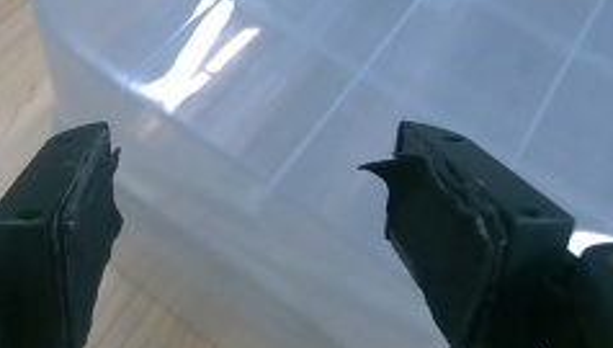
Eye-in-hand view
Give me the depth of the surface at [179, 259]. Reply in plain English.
I'd say 0.292 m.
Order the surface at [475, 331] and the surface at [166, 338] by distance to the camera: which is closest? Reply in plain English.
The nearer one is the surface at [475, 331].
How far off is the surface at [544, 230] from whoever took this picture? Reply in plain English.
It's 0.083 m away.
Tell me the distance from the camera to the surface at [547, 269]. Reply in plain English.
About 0.085 m.
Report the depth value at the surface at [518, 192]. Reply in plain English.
0.091 m, roughly.
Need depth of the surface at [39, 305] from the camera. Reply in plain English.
0.074 m or so.
